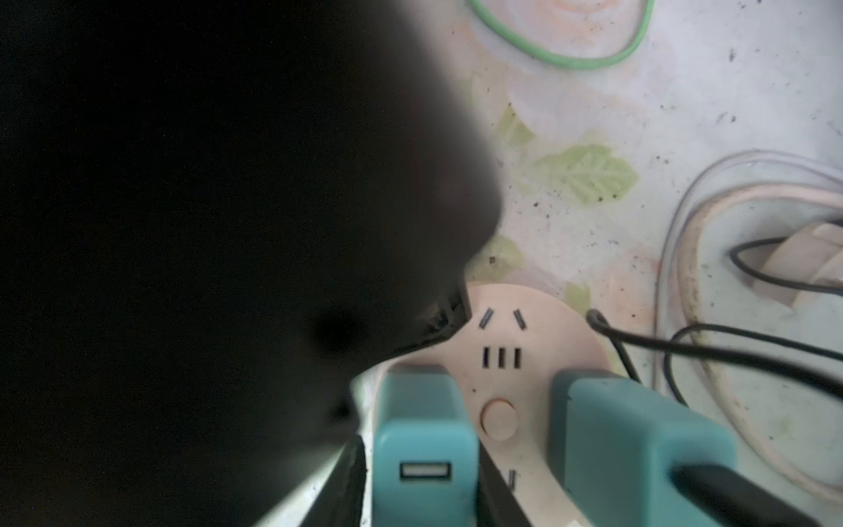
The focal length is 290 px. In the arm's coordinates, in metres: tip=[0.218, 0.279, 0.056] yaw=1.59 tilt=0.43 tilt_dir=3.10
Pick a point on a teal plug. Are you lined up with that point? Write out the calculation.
Teal plug: at (424, 406)
Spot straight below the gripper: (410, 448)
Error right in the image ≈ 0.003 m
Error up in the image ≈ 0.019 m
Image right, in the arm's axes = (cos(yaw), sin(yaw)) = (cos(1.59), sin(1.59)) = (-0.019, 1.000)
Image up, in the arm's axes = (-sin(yaw), cos(yaw)) = (-1.000, -0.019)
Move = error right × image right + error up × image up = 0.003 × (-0.019, 1.000) + 0.019 × (-1.000, -0.019) = (-0.019, 0.003) m
Goal = tip + move = (0.218, 0.279) + (-0.019, 0.003) = (0.199, 0.282) m
Length of the move = √((-0.019)² + 0.003²) = 0.019 m
Lined up (within 0.02 m)? 0.019 < 0.02, so yes
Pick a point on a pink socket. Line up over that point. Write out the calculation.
Pink socket: at (502, 333)
Spot straight below the gripper: (410, 448)
Error right in the image ≈ 0.037 m
Error up in the image ≈ 0.029 m
Image right, in the arm's axes = (cos(yaw), sin(yaw)) = (cos(1.59), sin(1.59)) = (-0.019, 1.000)
Image up, in the arm's axes = (-sin(yaw), cos(yaw)) = (-1.000, -0.019)
Move = error right × image right + error up × image up = 0.037 × (-0.019, 1.000) + 0.029 × (-1.000, -0.019) = (-0.030, 0.036) m
Goal = tip + move = (0.218, 0.279) + (-0.030, 0.036) = (0.188, 0.315) m
Length of the move = √((-0.030)² + 0.036²) = 0.047 m
Lined up before the move (within 0.02 m)? 0.047 ≥ 0.02, so no
